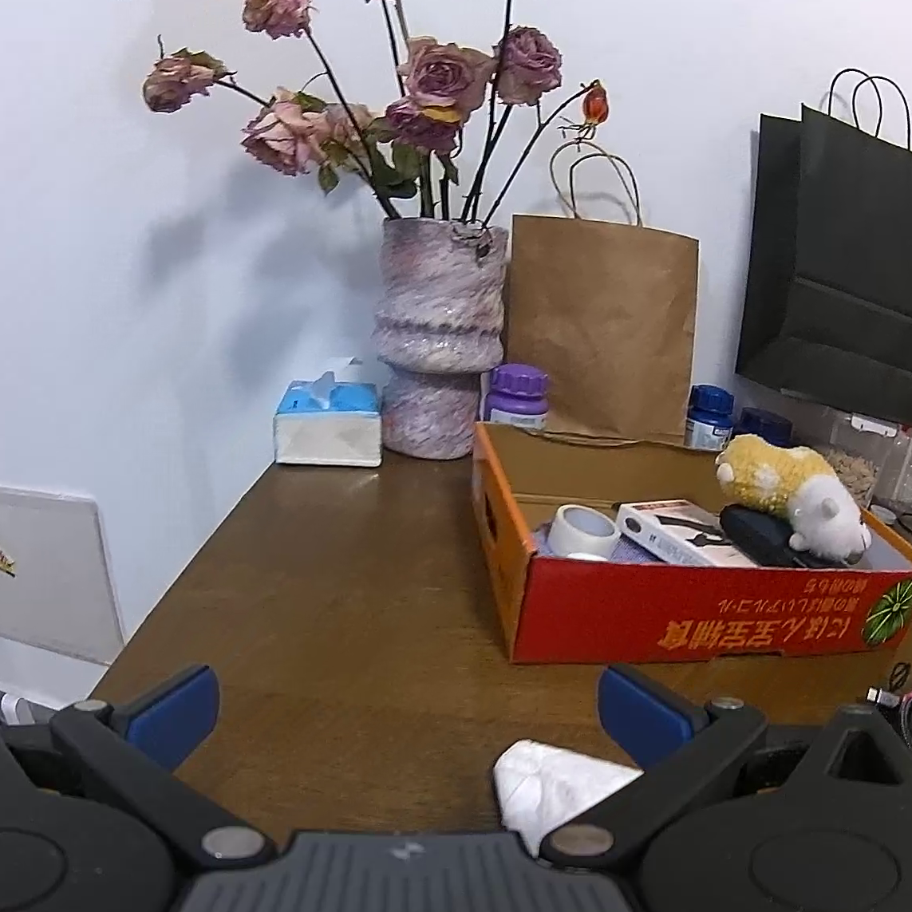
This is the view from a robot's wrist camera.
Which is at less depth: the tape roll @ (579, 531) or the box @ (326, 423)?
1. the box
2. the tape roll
2. the tape roll
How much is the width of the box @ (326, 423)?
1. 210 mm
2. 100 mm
2. 100 mm
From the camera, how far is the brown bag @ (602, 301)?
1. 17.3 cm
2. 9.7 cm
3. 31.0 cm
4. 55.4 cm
4. 55.4 cm
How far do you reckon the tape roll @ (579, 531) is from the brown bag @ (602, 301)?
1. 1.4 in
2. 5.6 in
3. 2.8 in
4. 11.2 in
4. 11.2 in
